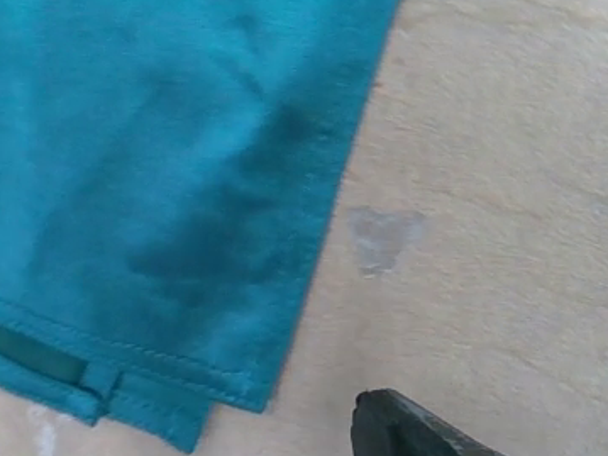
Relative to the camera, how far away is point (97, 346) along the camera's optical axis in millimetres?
181

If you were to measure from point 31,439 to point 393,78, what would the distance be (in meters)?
0.133

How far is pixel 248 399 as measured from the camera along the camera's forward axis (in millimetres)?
179

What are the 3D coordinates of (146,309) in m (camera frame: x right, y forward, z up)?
(-0.040, 0.179, -0.020)

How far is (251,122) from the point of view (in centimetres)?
16.9

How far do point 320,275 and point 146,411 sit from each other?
0.058m

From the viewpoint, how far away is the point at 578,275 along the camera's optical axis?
0.170 m

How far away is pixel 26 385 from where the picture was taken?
0.608 feet

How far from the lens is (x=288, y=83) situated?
0.548 feet

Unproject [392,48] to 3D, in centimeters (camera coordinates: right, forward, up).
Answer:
(1.8, 16.6, 3.9)

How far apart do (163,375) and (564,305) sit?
0.316ft

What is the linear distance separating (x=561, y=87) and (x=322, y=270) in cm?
6.4

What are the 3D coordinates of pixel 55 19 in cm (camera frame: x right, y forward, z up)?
(-5.9, 16.9, 4.9)

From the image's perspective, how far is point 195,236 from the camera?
17.5cm

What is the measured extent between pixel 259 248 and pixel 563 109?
72 millimetres

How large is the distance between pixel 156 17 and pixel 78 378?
3.64 inches

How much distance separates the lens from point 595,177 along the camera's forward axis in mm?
166

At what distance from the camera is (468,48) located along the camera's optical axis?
165mm
